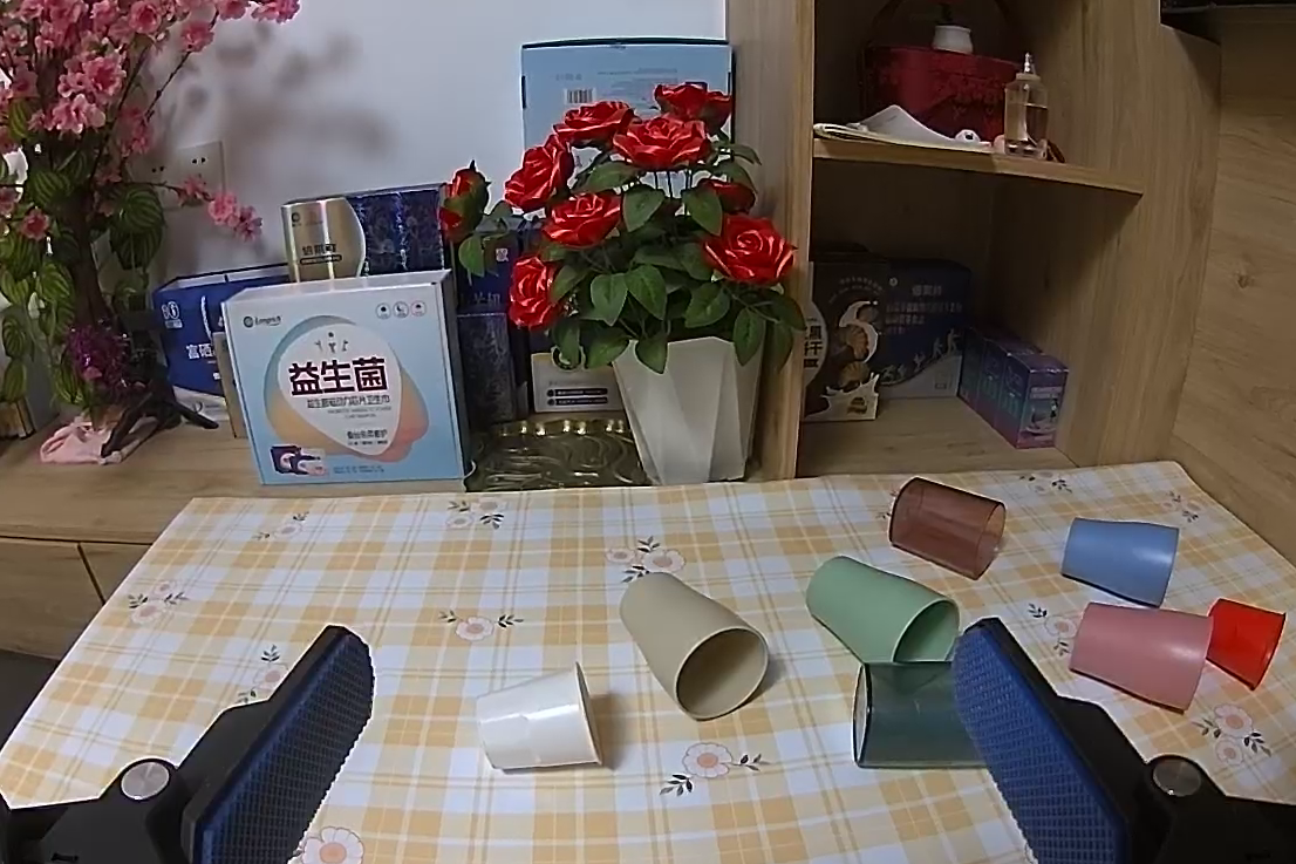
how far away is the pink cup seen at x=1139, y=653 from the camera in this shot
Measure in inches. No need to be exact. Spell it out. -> sixteen inches
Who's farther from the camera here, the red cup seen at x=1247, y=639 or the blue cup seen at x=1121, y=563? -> the blue cup
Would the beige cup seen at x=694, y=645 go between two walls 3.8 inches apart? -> yes
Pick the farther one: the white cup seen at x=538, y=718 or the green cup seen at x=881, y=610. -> the green cup
